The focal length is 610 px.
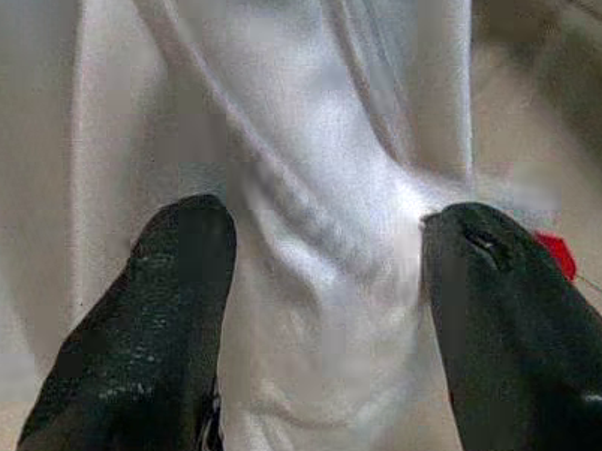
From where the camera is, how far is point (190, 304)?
70 millimetres

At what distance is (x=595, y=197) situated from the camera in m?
0.94

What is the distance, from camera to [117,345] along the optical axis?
63mm

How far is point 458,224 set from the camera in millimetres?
90

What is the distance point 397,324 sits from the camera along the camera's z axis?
10.7 centimetres

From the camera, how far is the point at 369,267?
106 millimetres

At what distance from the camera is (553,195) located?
36.59 inches

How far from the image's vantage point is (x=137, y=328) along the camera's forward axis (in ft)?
0.21

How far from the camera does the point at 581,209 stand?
36.78 inches
